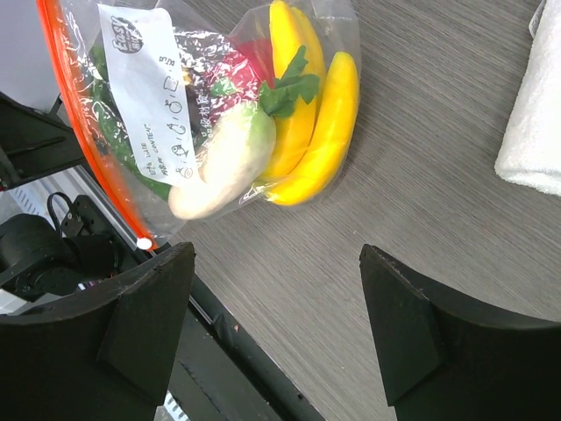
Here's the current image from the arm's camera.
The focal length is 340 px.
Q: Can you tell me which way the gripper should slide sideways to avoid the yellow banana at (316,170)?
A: left
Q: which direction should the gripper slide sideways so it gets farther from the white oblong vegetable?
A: right
